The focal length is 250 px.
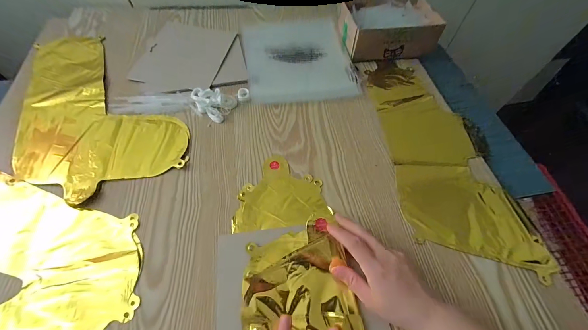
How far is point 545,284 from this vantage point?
1.027 feet

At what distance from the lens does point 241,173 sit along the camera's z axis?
0.385 metres

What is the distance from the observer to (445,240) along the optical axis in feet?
1.110

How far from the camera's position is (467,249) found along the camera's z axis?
13.14 inches

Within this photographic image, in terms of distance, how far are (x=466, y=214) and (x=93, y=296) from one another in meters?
0.484

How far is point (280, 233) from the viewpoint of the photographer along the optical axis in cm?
33.4

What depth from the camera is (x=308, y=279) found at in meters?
0.306

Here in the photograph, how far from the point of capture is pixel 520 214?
368 mm

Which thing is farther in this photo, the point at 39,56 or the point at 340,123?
the point at 39,56

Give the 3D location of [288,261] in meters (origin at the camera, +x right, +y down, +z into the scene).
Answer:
(-0.007, 0.121, 0.312)

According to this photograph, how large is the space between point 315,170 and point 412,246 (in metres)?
0.169

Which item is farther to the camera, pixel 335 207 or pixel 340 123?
pixel 340 123

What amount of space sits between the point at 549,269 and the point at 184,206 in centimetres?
48.8

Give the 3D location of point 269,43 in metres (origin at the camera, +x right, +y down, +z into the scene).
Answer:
(-0.052, -0.265, 0.544)

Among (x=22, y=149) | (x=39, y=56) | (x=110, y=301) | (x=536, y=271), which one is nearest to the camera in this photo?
(x=110, y=301)

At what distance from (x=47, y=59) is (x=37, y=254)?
412 millimetres

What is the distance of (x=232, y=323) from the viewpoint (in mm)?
278

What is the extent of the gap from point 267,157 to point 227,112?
120mm

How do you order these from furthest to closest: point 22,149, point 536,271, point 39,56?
point 39,56
point 22,149
point 536,271

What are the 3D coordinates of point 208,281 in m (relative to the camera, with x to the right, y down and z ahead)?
(-0.103, 0.141, 0.304)

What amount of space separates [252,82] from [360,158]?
25.0cm

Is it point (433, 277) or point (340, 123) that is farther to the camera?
point (340, 123)

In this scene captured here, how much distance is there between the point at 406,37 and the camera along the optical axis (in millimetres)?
515
